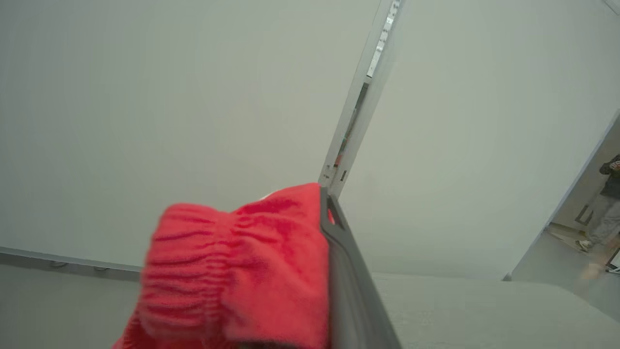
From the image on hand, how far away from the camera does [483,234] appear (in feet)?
2.90

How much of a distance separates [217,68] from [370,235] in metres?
0.66

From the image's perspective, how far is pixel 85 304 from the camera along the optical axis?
58.3cm

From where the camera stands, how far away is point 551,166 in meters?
0.84

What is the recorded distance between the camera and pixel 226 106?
22.41 inches

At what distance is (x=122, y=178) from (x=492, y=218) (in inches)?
46.66

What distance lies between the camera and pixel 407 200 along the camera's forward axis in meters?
0.76

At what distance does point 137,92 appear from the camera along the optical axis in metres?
0.52

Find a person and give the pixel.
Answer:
(605, 203)

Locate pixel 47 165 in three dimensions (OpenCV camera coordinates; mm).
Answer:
(-622, -21, 530)

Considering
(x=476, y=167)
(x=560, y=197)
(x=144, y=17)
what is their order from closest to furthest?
(x=144, y=17) → (x=476, y=167) → (x=560, y=197)

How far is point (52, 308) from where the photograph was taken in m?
0.54

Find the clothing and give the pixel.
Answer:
[242,272]

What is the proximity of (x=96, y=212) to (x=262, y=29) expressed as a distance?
0.62 metres

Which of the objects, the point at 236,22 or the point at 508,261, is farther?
the point at 508,261

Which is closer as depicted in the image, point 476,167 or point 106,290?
point 106,290

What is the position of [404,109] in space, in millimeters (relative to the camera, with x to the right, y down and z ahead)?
(263, -179, 656)

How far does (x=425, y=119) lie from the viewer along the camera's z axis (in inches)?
26.70

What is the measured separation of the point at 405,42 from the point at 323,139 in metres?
0.32
